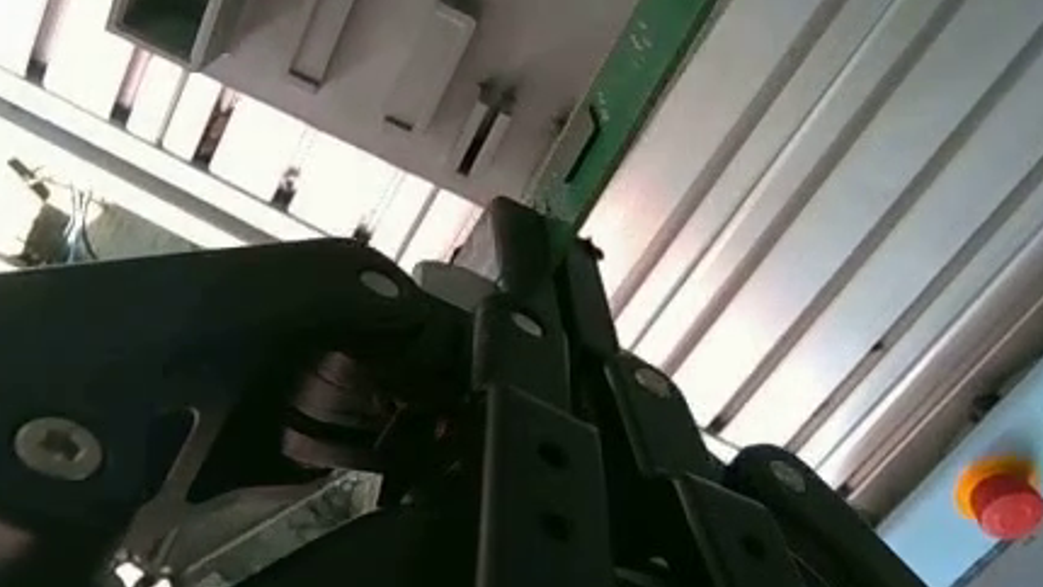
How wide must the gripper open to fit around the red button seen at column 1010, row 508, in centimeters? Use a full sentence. The real-world width of the red button seen at column 1010, row 508 is close to 3.0cm.
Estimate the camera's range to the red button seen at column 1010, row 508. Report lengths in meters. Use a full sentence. The range from the camera to the red button seen at column 1010, row 508 is 0.418m.
